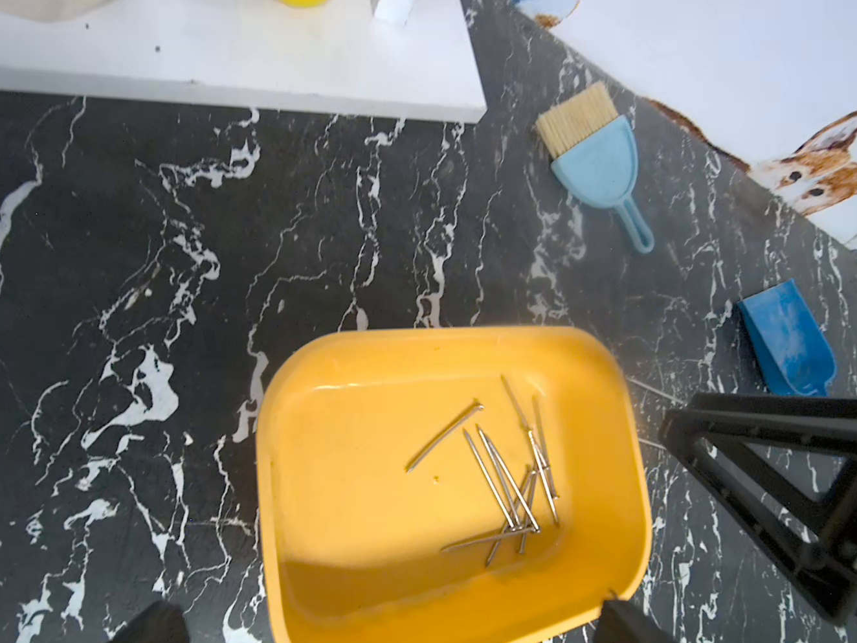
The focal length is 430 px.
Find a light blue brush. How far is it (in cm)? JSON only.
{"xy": [586, 135], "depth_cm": 40.6}
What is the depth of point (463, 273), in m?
0.34
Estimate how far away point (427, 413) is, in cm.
30.0
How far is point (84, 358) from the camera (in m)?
0.23
